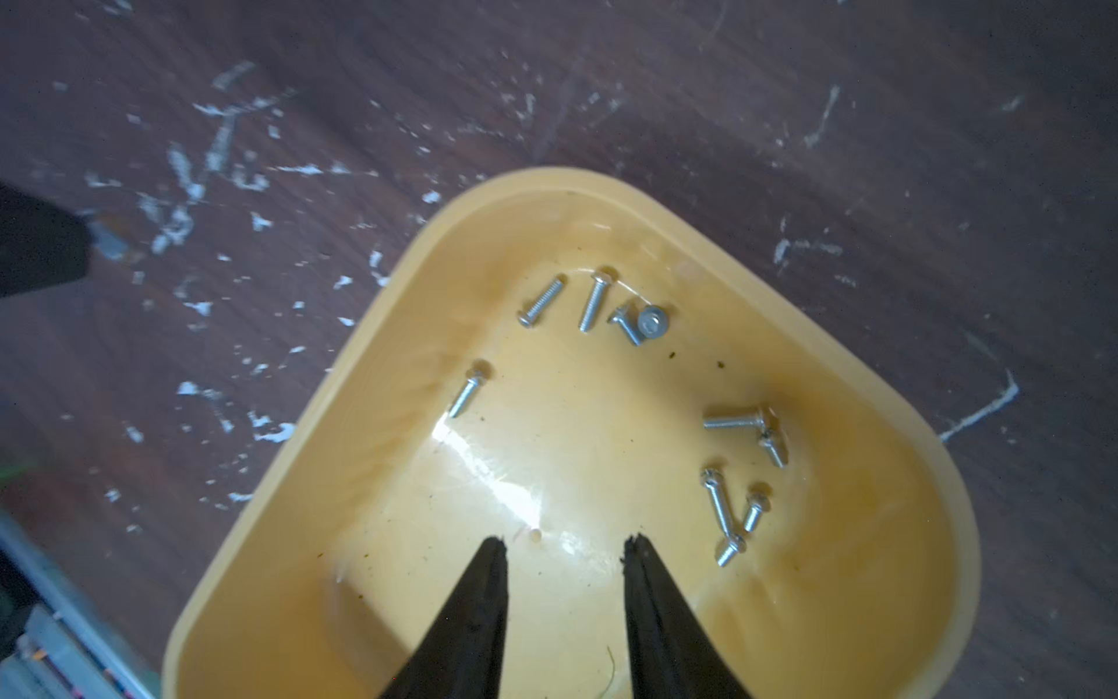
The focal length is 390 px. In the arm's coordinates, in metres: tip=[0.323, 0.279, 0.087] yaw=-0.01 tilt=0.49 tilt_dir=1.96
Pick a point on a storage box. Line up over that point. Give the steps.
Storage box: pixel (544, 182)
Spot straight below the gripper: (595, 468)
Error right in the image ≈ -0.006 m
Error up in the image ≈ 0.090 m
Image right, in the arm's axes = (cos(yaw), sin(yaw)) = (cos(-0.01), sin(-0.01)) = (1.000, -0.010)
Image up, in the arm's axes = (-sin(yaw), cos(yaw)) = (0.010, 1.000)
Move = error right × image right + error up × image up = -0.006 × (1.000, -0.010) + 0.090 × (0.010, 1.000) = (-0.005, 0.090) m
Goal = tip + move = (0.323, 0.279) + (-0.005, 0.090) = (0.318, 0.369) m
Length of the move = √((-0.005)² + 0.090²) = 0.090 m
Lined up before the move (within 0.02 m)? 0.090 ≥ 0.02, so no
